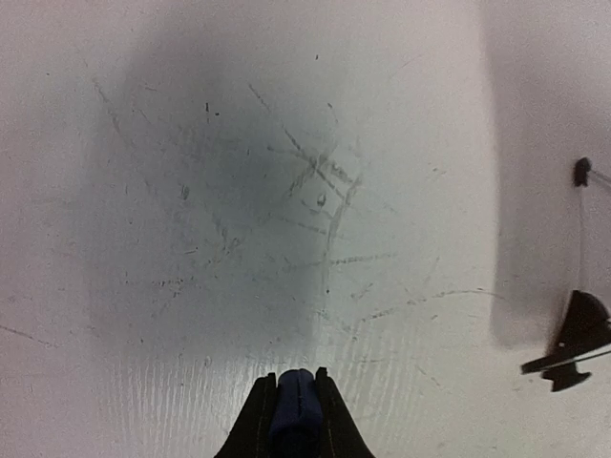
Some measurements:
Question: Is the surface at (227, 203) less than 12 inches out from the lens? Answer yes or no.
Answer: Yes

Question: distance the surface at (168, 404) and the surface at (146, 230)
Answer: 3.1 inches

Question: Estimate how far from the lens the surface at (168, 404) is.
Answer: 4.9 inches

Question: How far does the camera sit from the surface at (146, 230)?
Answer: 4.9 inches

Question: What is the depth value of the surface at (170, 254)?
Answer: 5.0 inches

